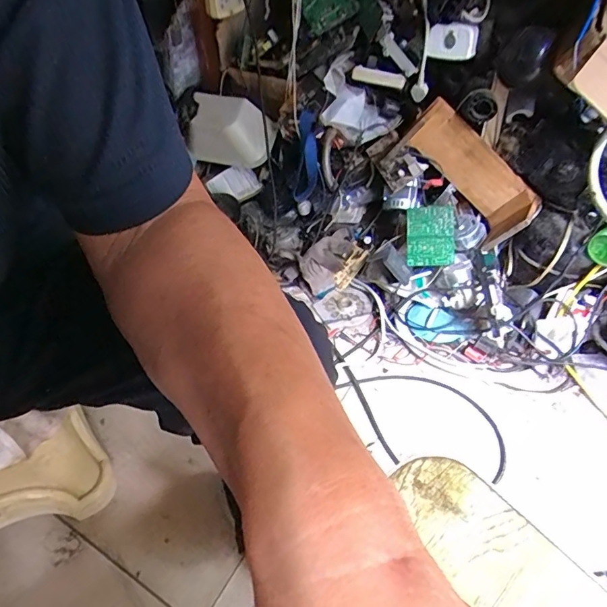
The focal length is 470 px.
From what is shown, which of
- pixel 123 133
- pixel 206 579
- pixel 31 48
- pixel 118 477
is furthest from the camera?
pixel 118 477

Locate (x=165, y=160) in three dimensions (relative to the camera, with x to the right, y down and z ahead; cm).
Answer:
(-7.8, -8.1, 26.5)

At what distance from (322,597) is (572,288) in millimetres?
990

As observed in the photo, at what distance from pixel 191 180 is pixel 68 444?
21.79 inches

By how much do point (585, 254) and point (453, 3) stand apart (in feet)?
1.695

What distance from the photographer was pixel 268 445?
140mm

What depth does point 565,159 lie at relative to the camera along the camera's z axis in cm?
87.7

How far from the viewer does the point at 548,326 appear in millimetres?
944

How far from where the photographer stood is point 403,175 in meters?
0.966

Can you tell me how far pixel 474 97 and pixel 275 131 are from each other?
413mm

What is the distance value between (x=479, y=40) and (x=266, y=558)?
1011 mm

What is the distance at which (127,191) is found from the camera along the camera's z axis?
26.0cm

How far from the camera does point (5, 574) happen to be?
0.679 metres

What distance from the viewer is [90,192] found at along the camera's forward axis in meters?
0.255

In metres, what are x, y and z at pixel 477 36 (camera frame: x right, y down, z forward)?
(0.317, -0.488, 0.856)

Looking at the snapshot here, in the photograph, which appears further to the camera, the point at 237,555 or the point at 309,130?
the point at 309,130

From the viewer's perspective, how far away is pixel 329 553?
0.115 meters

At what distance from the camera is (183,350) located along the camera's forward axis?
0.208 m

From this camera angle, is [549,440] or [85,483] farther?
[549,440]

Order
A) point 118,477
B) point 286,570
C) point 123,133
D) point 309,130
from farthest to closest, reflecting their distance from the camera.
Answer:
point 309,130 > point 118,477 > point 123,133 > point 286,570

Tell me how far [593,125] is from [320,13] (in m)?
0.580

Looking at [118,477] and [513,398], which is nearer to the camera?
[118,477]

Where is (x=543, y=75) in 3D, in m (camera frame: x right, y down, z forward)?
(0.439, -0.418, 0.859)
